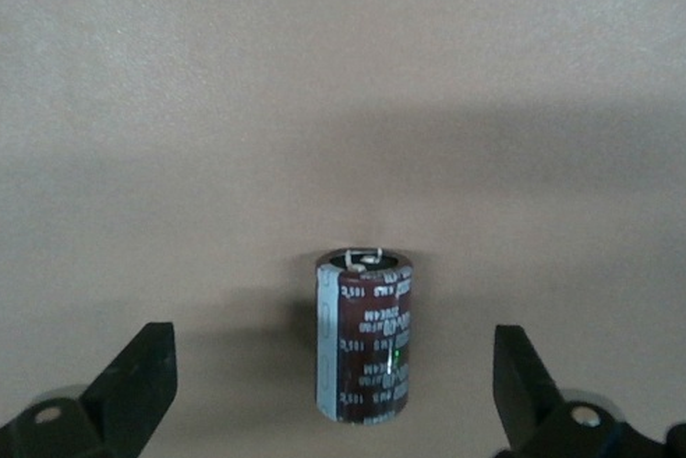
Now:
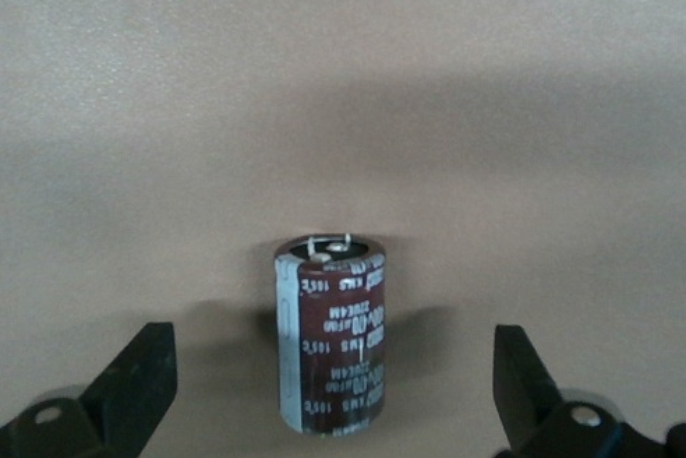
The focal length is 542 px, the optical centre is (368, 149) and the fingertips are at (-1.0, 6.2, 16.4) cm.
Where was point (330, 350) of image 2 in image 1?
[364, 348]
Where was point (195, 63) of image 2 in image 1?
[251, 95]
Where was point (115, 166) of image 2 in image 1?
[177, 183]
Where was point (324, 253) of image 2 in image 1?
[359, 264]
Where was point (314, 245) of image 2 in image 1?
[350, 256]
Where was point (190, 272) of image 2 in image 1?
[239, 278]
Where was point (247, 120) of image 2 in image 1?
[294, 146]
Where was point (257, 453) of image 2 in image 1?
[292, 440]
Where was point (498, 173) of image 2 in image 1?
[512, 198]
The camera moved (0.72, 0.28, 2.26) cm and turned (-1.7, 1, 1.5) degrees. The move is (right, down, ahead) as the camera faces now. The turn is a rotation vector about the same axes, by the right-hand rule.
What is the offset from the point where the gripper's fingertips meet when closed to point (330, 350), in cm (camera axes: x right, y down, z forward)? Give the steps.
Same point in image 1: (364, 348)
Lens distortion: small
Corrected for the turn = (364, 348) rotated by (1.7, -1, -1.5) degrees = (360, 330)
Disparity in x = 360 − 330 = 30 px
Pixels from centre = 360 − 368 = -8 px
Depth = (focal length × move right − pixels from centre × move ahead) ÷ disparity = (542 × 0.72 − (-8) × 2.26) ÷ 30 = (390.24 − (-18.08)) ÷ 30 = 408.32 ÷ 30 = 13.6 cm
Right of the camera = (x − centre x) × depth ÷ focal length = (330 − 368) × 13.6 ÷ 542 = -1.0 cm
Down from the camera = (y − centre y) × depth ÷ focal length = (350 − 149) × 13.6 ÷ 542 = 5.0 cm
Offset = (right, down, depth) − fingertips = (-1.0, 5.0, 13.6) − (-1.0, 6.2, 16.4) = (0.0, -1.2, -2.8) cm
If I closed now, would that point be between the fingertips? maybe
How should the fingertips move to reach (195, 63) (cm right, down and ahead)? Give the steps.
Same point in image 1: (251, 95)
Lens distortion: small
Corrected for the turn = (251, 95) rotated by (1.7, -1, -1.5) degrees = (239, 82)
Disparity in x = 239 − 195 = 44 px
Pixels from centre = 239 − 368 = -129 px
Depth = (focal length × move right − pixels from centre × move ahead) ÷ disparity = (542 × 0.72 − (-129) × 2.26) ÷ 44 = (390.24 − (-291.54)) ÷ 44 = 681.78 ÷ 44 = 15.5 cm
Right of the camera = (x − centre x) × depth ÷ focal length = (195 − 368) × 15.5 ÷ 542 = -4.9 cm
Down from the camera = (y − centre y) × depth ÷ focal length = (63 − 149) × 15.5 ÷ 542 = -2.5 cm
Offset = (right, down, depth) − fingertips = (-4.9, -2.5, 15.5) − (-1.0, 6.2, 16.4) = (-3.9, -8.7, -0.9) cm
If I closed now, would that point be between the fingertips? no
